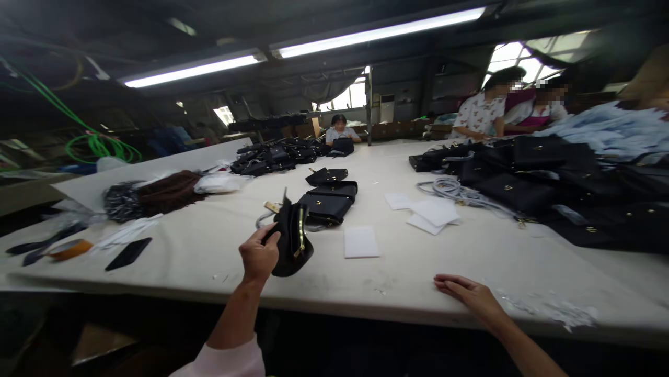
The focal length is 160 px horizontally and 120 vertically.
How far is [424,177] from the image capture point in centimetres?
97.9

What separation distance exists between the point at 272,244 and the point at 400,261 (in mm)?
389

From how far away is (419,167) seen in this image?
105.1 cm

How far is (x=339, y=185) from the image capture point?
870mm

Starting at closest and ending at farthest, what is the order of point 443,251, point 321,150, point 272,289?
point 272,289 < point 443,251 < point 321,150

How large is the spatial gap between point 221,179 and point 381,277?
118.5 centimetres

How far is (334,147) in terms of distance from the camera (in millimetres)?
1722

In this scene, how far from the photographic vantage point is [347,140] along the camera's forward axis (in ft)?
5.850

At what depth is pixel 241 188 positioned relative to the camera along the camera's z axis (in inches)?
43.32

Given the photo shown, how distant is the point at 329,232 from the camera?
63.1cm

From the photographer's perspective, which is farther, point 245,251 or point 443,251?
point 443,251

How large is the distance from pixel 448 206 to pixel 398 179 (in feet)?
1.165

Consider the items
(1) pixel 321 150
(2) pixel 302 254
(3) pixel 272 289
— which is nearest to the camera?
(2) pixel 302 254

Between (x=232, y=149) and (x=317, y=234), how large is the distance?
5.291 feet

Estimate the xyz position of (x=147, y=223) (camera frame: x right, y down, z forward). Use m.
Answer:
(-0.999, 0.259, 0.866)

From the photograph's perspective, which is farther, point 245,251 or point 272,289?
point 272,289

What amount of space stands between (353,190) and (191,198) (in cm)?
108.5

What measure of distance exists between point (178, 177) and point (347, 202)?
3.646 feet

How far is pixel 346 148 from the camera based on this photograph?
163.8 centimetres

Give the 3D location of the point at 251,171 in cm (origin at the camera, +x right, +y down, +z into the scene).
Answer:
(-68.0, -16.5, 132.4)

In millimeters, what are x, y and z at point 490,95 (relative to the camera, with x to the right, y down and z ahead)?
(1291, -1012, 1355)

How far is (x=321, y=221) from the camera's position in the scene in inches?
26.22

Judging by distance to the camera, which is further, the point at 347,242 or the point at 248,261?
the point at 347,242
